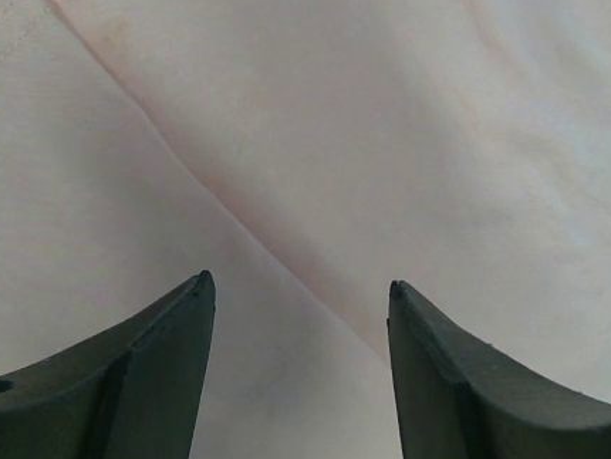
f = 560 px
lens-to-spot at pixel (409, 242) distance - 8.7 inches.
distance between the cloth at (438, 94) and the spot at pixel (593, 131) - 3.3 inches.
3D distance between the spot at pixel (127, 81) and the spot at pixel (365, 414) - 6.3 inches.
